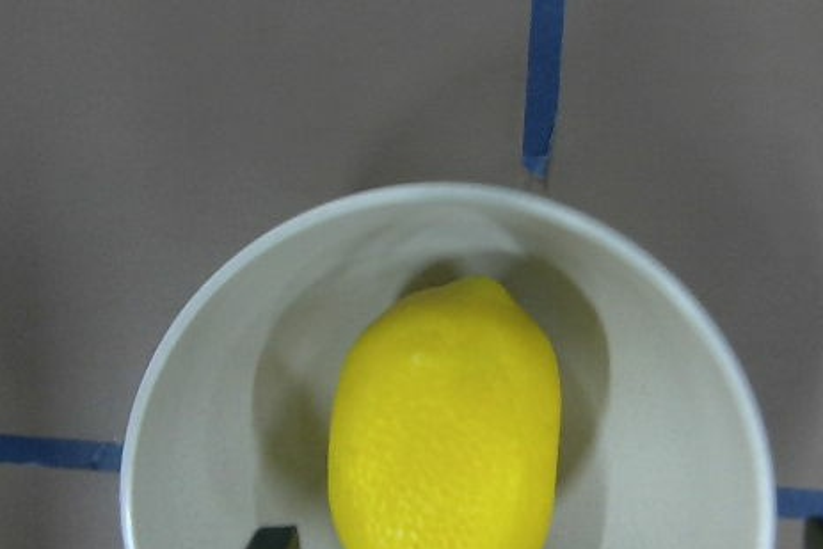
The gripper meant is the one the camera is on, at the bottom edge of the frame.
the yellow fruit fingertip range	4.9 centimeters.
